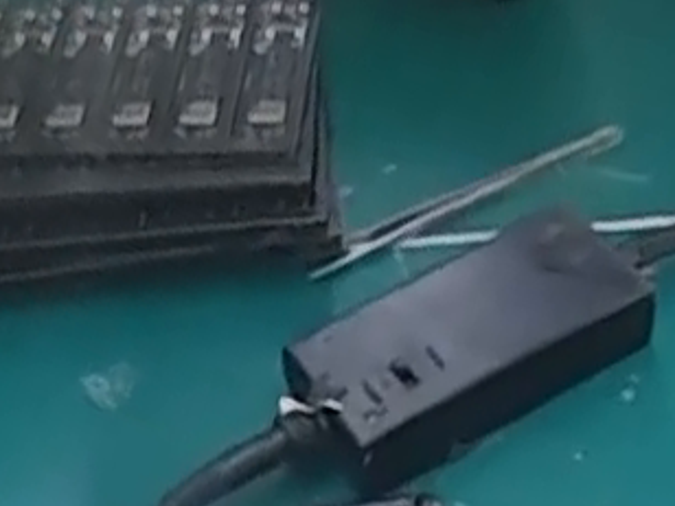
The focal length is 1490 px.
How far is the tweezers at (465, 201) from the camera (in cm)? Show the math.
Edge pixels: (309, 274), (621, 127)
Actual size parallel to the image plane ≈ 12.9 cm
Apparent size = √((621 − 309)² + (274 − 127)²) = 345 px
Distance from the camera = focal length × actual size / apparent size = 1490 × 12.9 / 345 = 55.7 cm
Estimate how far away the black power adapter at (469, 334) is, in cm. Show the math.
Edge pixels: (329, 424), (631, 260)
Actual size parallel to the image plane ≈ 11.4 cm
Apparent size = √((631 − 329)² + (424 − 260)²) = 344 px
Distance from the camera = focal length × actual size / apparent size = 1490 × 11.4 / 344 = 49.4 cm
